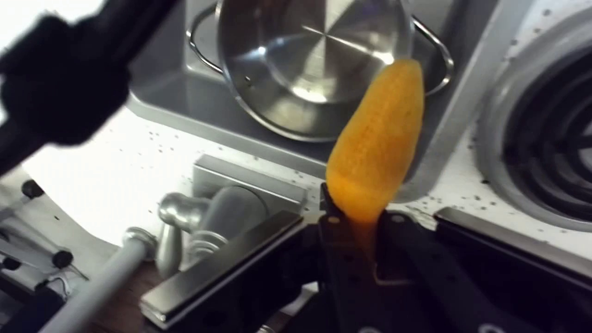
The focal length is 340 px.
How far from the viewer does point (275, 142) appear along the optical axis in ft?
0.824

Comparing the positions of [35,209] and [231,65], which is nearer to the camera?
[231,65]

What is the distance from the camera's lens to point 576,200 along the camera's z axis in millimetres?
204

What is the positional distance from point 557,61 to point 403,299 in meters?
0.162

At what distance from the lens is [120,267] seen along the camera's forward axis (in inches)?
13.54

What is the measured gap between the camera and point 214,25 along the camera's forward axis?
24.6 centimetres

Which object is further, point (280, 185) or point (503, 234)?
point (280, 185)

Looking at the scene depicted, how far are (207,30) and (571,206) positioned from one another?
26.8cm

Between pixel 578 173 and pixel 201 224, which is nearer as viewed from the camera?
pixel 578 173

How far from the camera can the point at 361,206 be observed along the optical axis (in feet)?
0.425

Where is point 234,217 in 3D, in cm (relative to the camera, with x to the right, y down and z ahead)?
(-4.7, 3.8, 26.2)

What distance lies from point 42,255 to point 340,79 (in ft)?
6.187

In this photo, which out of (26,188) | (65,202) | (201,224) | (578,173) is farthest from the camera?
(26,188)

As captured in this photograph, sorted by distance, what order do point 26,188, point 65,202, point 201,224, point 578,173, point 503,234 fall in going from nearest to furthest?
point 503,234 < point 578,173 < point 201,224 < point 65,202 < point 26,188

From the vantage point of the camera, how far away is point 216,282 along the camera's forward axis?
0.303 feet

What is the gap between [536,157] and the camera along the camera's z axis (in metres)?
0.199

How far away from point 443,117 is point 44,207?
71.32 inches

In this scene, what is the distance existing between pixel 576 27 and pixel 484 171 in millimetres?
88

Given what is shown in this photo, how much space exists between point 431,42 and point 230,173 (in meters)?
0.176

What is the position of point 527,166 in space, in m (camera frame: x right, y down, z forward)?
(0.139, -0.001, 0.203)

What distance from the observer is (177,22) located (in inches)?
9.99

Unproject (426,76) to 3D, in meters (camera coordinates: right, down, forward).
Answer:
(0.079, -0.055, 0.205)

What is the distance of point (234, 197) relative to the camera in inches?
10.78
